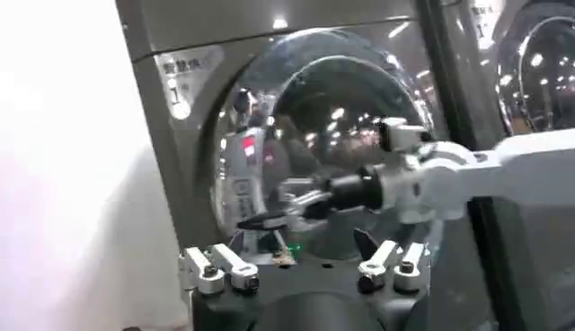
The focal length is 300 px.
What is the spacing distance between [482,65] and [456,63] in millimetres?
76

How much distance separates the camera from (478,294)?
0.73 m

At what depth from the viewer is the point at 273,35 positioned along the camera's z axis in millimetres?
611

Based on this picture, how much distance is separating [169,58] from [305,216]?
391mm

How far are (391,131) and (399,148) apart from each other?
0.087 feet

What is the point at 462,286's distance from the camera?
71.2 centimetres

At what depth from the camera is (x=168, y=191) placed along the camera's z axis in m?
0.55

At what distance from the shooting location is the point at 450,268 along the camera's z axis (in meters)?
0.71

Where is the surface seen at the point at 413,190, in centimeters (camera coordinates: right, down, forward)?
(17.6, 2.9, 41.4)

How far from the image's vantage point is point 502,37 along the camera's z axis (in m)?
0.80

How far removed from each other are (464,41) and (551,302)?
70.0 centimetres

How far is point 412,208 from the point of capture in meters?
0.42

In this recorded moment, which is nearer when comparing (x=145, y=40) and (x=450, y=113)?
(x=145, y=40)

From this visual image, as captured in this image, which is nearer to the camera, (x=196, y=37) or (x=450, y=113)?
(x=196, y=37)

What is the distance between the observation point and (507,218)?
29.79 inches

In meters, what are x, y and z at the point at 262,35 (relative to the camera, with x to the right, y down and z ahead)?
(-0.052, -0.273, 0.603)

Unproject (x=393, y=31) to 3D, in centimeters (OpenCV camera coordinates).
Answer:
(26.1, -34.1, 72.7)

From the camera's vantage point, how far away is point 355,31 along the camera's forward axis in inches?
27.15

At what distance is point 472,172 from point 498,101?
0.53 metres

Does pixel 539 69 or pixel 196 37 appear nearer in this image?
pixel 196 37

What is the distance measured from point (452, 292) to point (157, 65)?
31.90 inches
